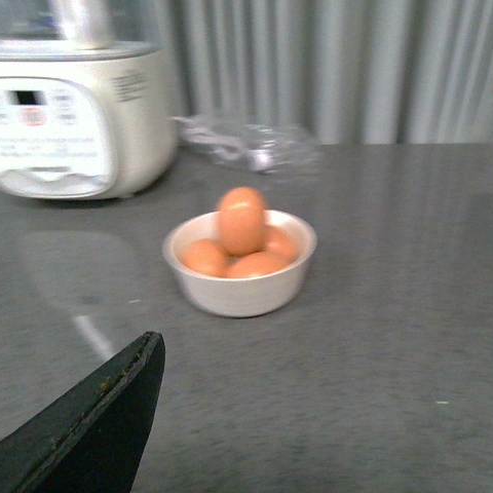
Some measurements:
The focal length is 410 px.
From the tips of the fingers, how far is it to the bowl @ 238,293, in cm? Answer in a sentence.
The distance from the fingertips to the bowl @ 238,293 is 20.1 centimeters.
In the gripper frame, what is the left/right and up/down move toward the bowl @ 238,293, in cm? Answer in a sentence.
To line the gripper up with the bowl @ 238,293 in its own frame, it should move 4.6 centimeters to the left and 10.4 centimeters down.
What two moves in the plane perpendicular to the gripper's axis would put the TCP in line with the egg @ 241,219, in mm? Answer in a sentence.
The alignment correction needed for the egg @ 241,219 in the end effector's frame is 47 millimeters to the left and 68 millimeters down.
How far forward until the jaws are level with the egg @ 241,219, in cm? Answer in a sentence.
The forward offset of the egg @ 241,219 from the gripper's fingertips along the approach axis is 21.2 centimeters.
